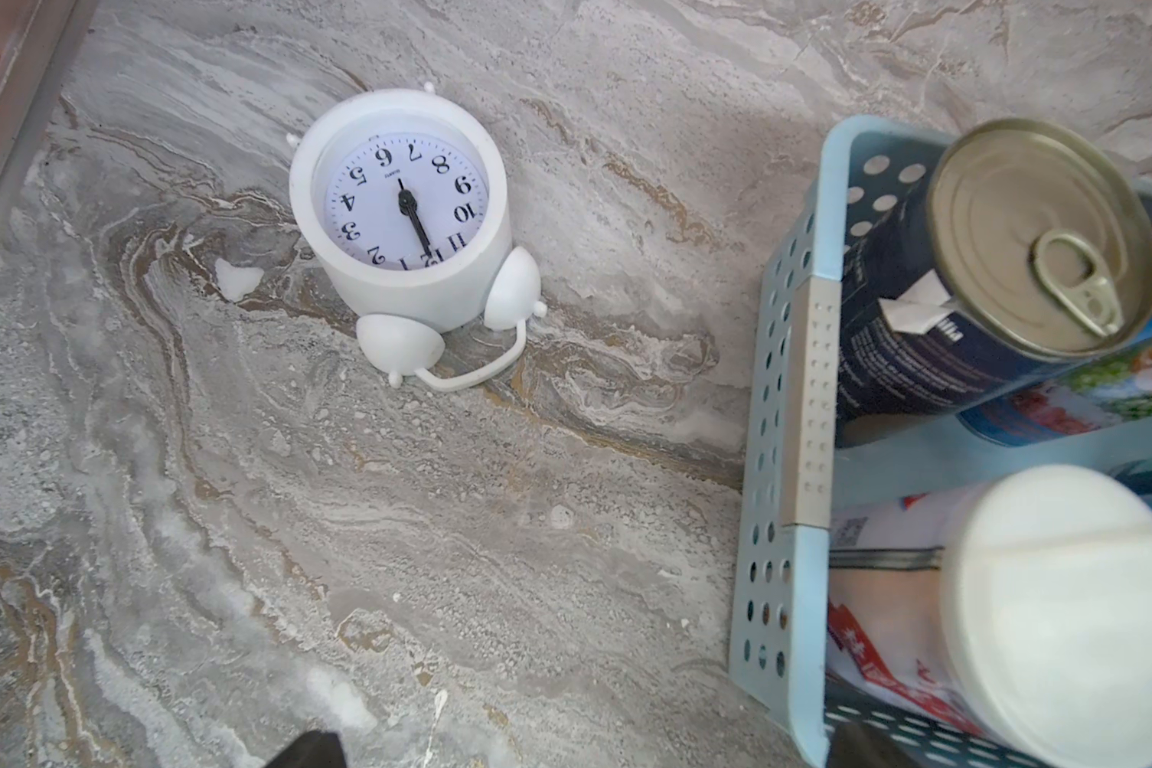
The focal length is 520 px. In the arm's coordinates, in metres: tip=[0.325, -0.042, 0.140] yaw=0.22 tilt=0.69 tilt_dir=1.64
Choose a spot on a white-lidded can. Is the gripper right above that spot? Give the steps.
White-lidded can: pixel (1020, 609)
Spot straight below the gripper: (551, 647)
Offset right in the picture ≈ 0.099 m
Offset up in the picture ≈ 0.020 m
Picture right, in the arm's axes = (cos(yaw), sin(yaw)) = (cos(0.22), sin(0.22)) = (0.976, 0.218)
Picture up, in the arm's axes = (-sin(yaw), cos(yaw)) = (-0.218, 0.976)
Move = offset right × picture right + offset up × picture up = 0.099 × (0.976, 0.218) + 0.020 × (-0.218, 0.976) = (0.092, 0.041) m
New position = tip + move = (0.325, -0.042) + (0.092, 0.041) = (0.417, -0.001) m
Length of the move = √(0.092² + 0.041²) = 0.101 m
Lined up (within 0.02 m)? 0.101 ≥ 0.02, so no
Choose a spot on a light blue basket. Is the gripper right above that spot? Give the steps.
Light blue basket: pixel (801, 478)
Spot straight below the gripper: (551, 647)
Offset right in the picture ≈ 0.071 m
Offset up in the picture ≈ 0.054 m
Picture right, in the arm's axes = (cos(yaw), sin(yaw)) = (cos(0.22), sin(0.22)) = (0.976, 0.218)
Picture up, in the arm's axes = (-sin(yaw), cos(yaw)) = (-0.218, 0.976)
Move = offset right × picture right + offset up × picture up = 0.071 × (0.976, 0.218) + 0.054 × (-0.218, 0.976) = (0.058, 0.068) m
New position = tip + move = (0.325, -0.042) + (0.058, 0.068) = (0.383, 0.026) m
Length of the move = √(0.058² + 0.068²) = 0.089 m
Lined up (within 0.02 m)? 0.089 ≥ 0.02, so no
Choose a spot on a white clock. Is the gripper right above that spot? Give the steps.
White clock: pixel (397, 175)
Spot straight below the gripper: (551, 647)
Offset right in the picture ≈ -0.069 m
Offset up in the picture ≈ 0.186 m
Picture right, in the arm's axes = (cos(yaw), sin(yaw)) = (cos(0.22), sin(0.22)) = (0.976, 0.218)
Picture up, in the arm's axes = (-sin(yaw), cos(yaw)) = (-0.218, 0.976)
Move = offset right × picture right + offset up × picture up = -0.069 × (0.976, 0.218) + 0.186 × (-0.218, 0.976) = (-0.108, 0.166) m
New position = tip + move = (0.325, -0.042) + (-0.108, 0.166) = (0.217, 0.124) m
Length of the move = √((-0.108)² + 0.166²) = 0.198 m
Lined up (within 0.02 m)? 0.198 ≥ 0.02, so no
